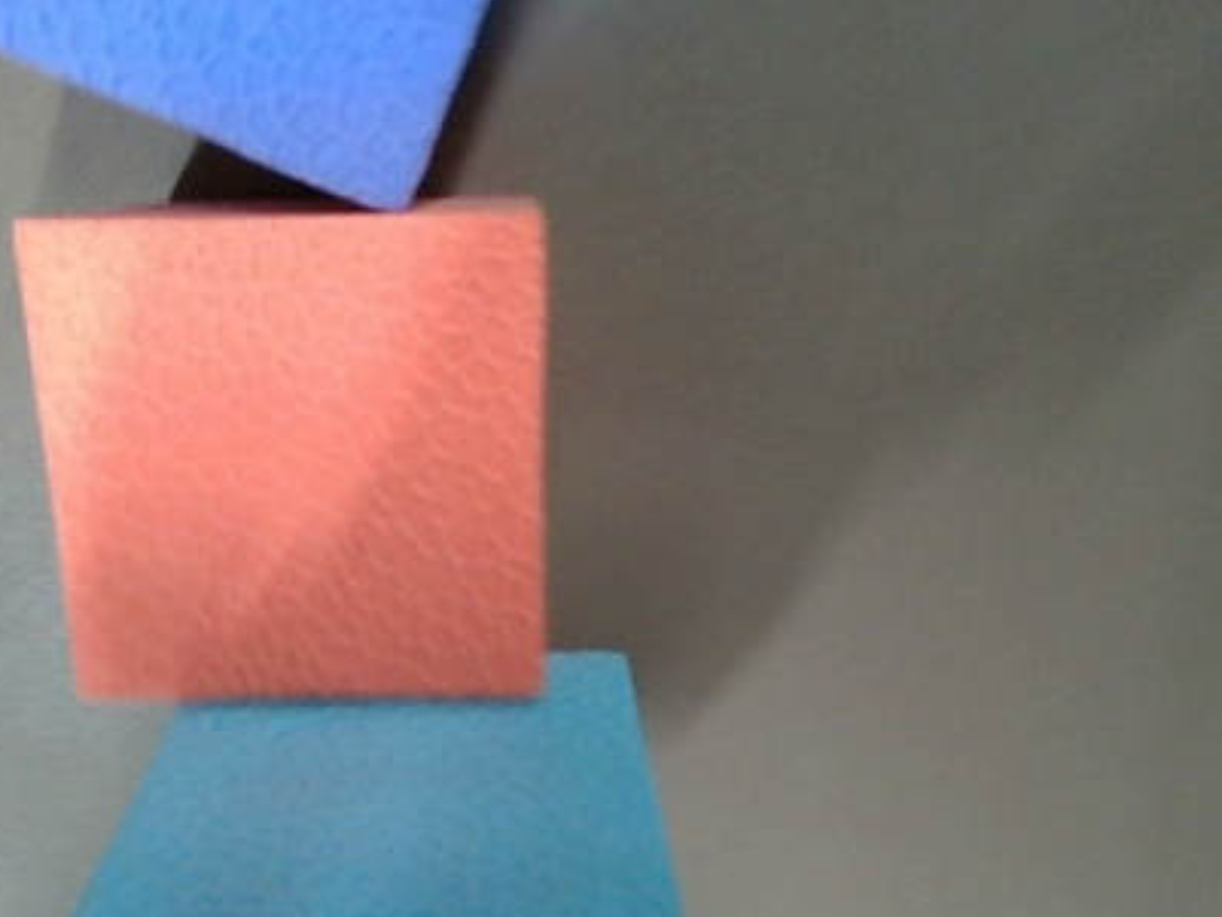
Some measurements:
The span of the orange block at pixel 294,394 from edge to edge is 59 mm.
